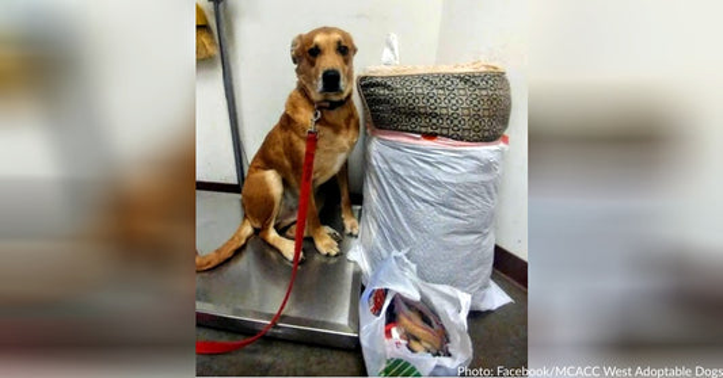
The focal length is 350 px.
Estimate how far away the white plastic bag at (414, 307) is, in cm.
81.0
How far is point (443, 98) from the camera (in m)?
0.869
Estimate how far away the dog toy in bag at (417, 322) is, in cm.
86.1
